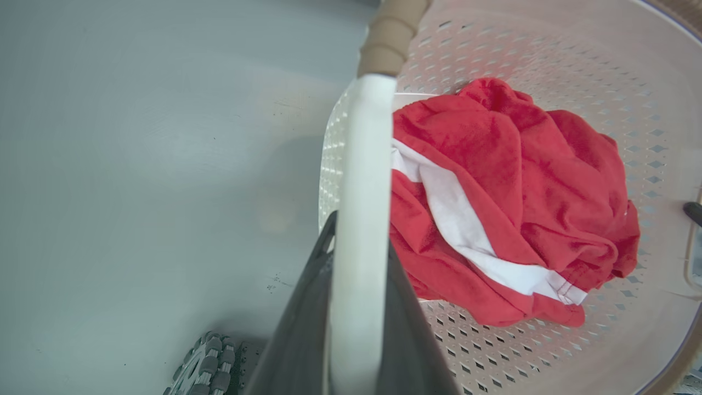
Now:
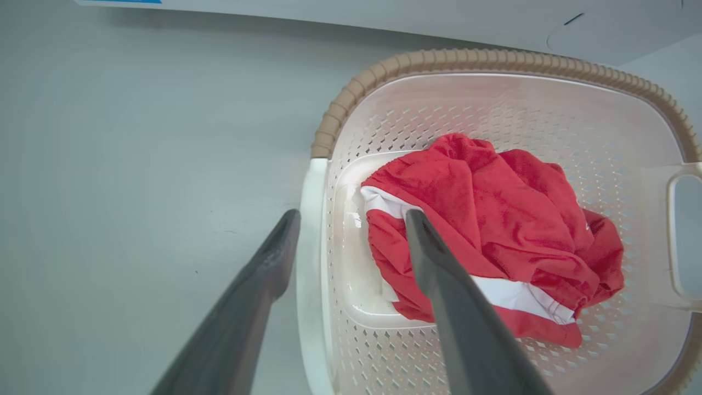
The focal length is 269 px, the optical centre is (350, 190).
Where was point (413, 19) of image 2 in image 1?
out of view
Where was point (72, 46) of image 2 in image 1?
out of view
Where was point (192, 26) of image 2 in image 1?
out of view
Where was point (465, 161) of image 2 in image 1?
moved
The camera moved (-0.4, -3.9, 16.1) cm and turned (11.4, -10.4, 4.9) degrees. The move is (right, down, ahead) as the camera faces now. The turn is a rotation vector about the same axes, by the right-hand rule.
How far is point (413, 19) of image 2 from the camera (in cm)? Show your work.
Match in image 1: out of view, so can't triangulate
Depth by eye ~ 24.0 cm
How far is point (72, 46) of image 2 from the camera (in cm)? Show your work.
Match in image 1: out of view, so can't triangulate
Depth by eye ~ 23.3 cm
